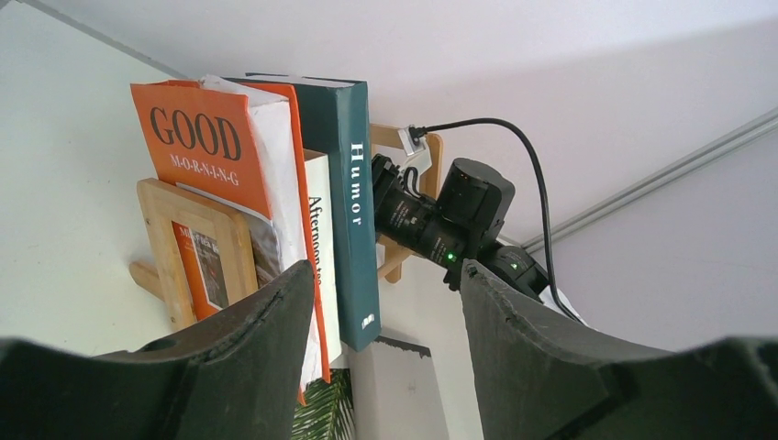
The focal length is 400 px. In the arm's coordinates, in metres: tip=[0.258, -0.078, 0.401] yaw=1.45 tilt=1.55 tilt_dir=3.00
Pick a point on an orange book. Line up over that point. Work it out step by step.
Orange book: at (219, 126)
Where the gripper would land: (151, 430)
Offset right in the image ≈ -0.064 m (as if seen from straight overhead; perspective puts the point's pixel right of the landing spot)
Offset up in the image ≈ 0.148 m
Image right, in the arm's axes = (cos(yaw), sin(yaw)) = (cos(1.45), sin(1.45)) = (0.121, 0.993)
Image up, in the arm's axes = (-sin(yaw), cos(yaw)) = (-0.993, 0.121)
Move = offset right · image right + offset up · image up = -0.064 · (0.121, 0.993) + 0.148 · (-0.993, 0.121) = (-0.155, -0.046) m
New position = tip + move = (0.258, -0.078) + (-0.155, -0.046) = (0.103, -0.124) m
Distance to move = √((-0.155)² + (-0.046)²) = 0.162 m
Lined up to begin with (within 0.02 m)? 0.162 ≥ 0.02, so no
